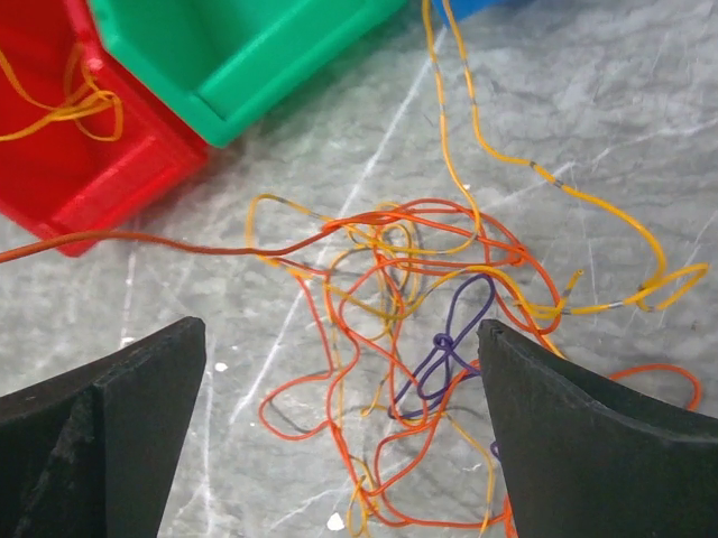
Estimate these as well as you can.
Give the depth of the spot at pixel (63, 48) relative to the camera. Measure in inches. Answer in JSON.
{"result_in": 13.7}
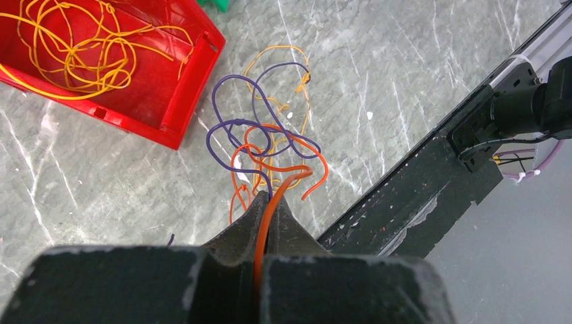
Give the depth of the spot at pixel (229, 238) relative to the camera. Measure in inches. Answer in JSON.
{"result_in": 3.4}
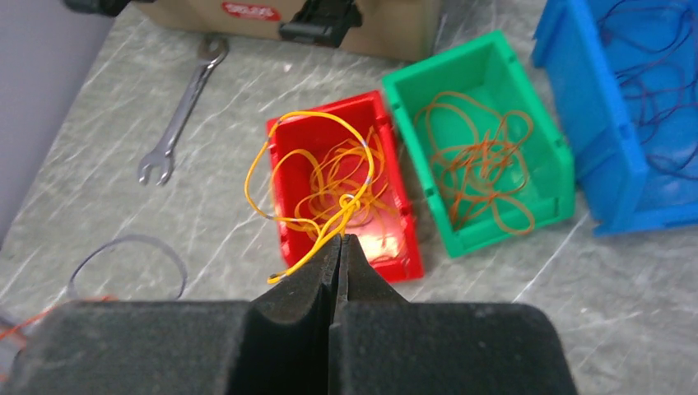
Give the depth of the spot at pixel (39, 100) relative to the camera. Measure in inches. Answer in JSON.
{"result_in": 20.8}
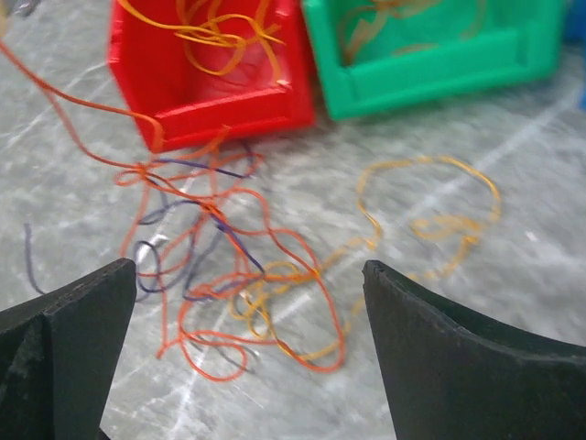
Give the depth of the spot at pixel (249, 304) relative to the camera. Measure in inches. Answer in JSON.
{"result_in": 10.2}
